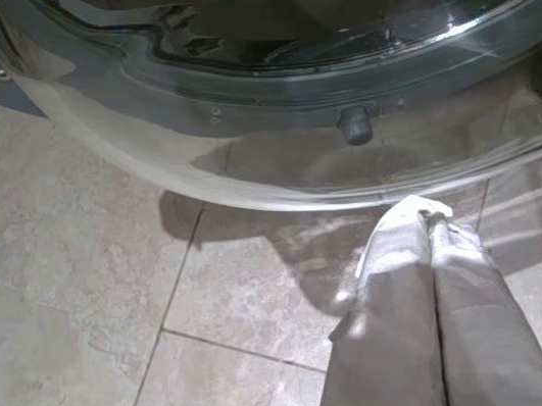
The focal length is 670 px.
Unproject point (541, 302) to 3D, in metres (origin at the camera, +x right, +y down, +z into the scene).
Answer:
(0.305, 0.111, 0.715)

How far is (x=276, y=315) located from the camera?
0.768 metres

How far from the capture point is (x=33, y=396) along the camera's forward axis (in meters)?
0.787

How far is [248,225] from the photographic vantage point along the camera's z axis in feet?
2.684

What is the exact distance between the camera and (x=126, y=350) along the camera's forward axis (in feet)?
2.581

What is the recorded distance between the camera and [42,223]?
0.867 metres

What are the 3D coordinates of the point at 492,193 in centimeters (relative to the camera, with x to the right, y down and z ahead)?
(26.4, -1.2, 77.1)

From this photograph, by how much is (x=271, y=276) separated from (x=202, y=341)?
0.107 metres

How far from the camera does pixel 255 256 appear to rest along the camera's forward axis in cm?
79.9

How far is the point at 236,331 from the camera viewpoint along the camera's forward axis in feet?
2.529

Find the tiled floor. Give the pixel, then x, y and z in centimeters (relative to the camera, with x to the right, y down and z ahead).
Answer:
(17, 385), at (-28.6, 21.0, 79.5)

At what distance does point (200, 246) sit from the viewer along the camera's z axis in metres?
0.818
